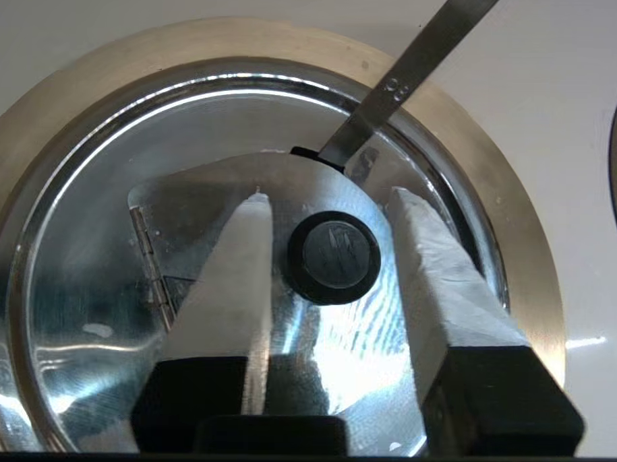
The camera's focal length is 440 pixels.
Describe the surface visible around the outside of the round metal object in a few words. a plain, pale, smooth surface
What is the distance between the camera and point (214,45)? Reply in plain English. Point (214,45) lies at roughly 24.7 cm from the camera.
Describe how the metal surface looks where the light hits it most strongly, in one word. shiny
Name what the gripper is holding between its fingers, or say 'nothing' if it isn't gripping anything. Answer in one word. nothing
